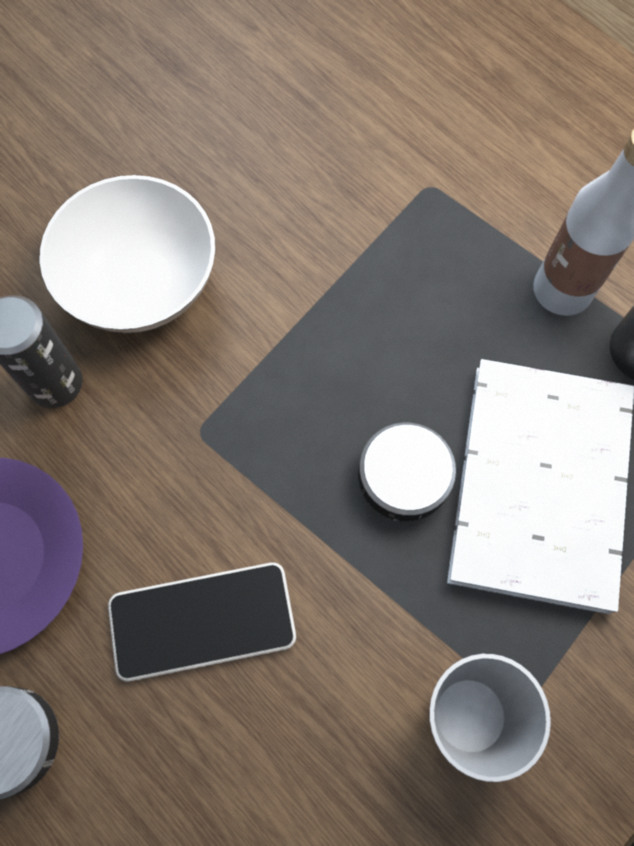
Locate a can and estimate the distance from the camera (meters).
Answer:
[406, 472], 0.737 meters

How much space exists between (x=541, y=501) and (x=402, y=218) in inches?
12.73

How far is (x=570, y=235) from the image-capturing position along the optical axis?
2.367 feet

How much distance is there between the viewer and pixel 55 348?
2.343 ft

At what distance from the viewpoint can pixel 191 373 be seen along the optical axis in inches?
31.69

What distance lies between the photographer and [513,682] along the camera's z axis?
659 millimetres

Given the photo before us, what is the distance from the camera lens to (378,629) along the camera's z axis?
2.386ft

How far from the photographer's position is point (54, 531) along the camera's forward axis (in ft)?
2.442

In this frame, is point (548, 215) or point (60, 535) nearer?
point (60, 535)

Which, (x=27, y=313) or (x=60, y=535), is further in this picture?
(x=60, y=535)

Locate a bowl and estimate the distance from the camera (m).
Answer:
(128,254), 0.842 m

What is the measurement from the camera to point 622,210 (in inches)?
26.42

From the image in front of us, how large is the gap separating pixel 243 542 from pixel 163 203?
34.3cm

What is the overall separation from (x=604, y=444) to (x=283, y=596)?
0.320 meters

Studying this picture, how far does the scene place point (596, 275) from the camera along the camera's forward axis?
751mm

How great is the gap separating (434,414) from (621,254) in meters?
0.216

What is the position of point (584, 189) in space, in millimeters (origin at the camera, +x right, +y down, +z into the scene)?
(224, -195, 702)

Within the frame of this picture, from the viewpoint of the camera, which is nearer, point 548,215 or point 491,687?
point 491,687

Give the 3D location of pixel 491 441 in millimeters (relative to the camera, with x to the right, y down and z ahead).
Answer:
(158, 17, 760)
